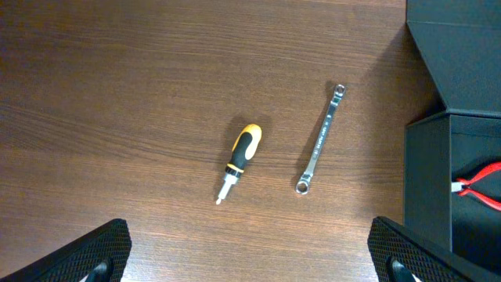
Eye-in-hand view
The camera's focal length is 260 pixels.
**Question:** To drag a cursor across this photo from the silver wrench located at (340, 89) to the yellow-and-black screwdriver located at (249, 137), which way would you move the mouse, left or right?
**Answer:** left

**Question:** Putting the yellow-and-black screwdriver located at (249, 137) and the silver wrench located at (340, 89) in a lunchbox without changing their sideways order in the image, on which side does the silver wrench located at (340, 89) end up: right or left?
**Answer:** right

